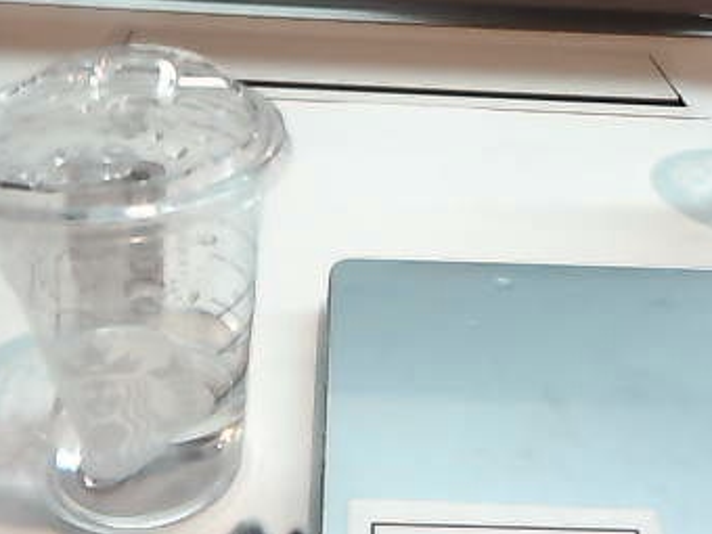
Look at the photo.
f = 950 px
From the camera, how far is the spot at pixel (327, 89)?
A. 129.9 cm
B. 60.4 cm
B.
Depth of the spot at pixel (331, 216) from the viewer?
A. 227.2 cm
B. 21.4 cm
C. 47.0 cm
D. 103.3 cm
C.
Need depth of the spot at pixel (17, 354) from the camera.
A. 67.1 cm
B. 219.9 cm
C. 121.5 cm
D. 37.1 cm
D.
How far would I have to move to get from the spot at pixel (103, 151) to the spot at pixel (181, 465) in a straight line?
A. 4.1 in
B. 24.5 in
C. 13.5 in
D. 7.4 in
A.
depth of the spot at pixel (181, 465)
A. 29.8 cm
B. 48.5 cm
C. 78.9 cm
A.
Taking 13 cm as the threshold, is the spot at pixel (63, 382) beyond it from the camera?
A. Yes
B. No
A.
